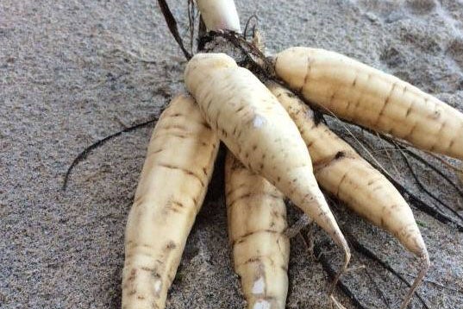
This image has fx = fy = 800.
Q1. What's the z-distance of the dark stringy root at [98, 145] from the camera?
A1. 15.4 inches

